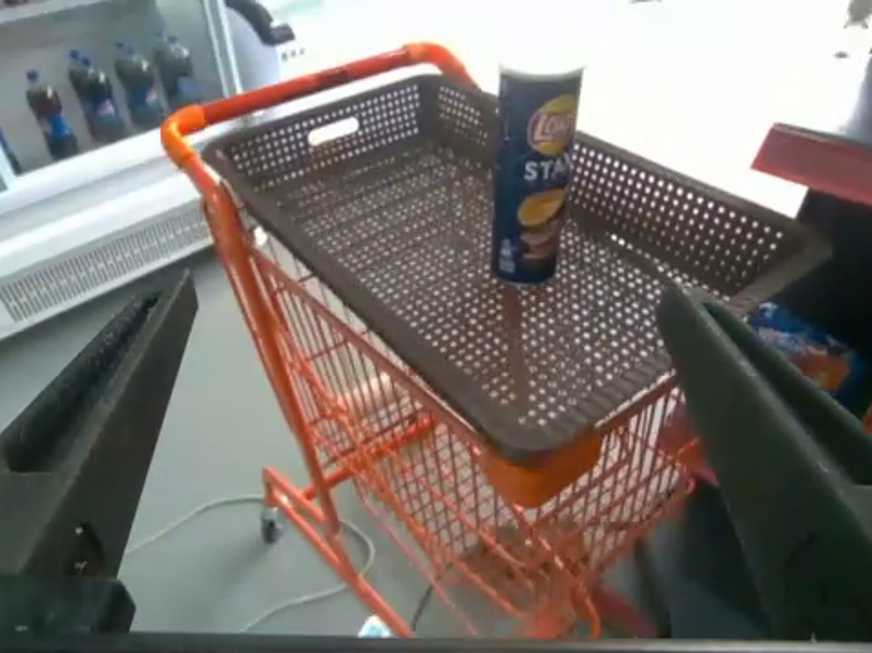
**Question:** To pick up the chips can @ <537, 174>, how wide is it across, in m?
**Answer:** The chips can @ <537, 174>: about 0.050 m.

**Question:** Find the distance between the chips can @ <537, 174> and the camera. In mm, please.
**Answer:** I'd estimate 392 mm.

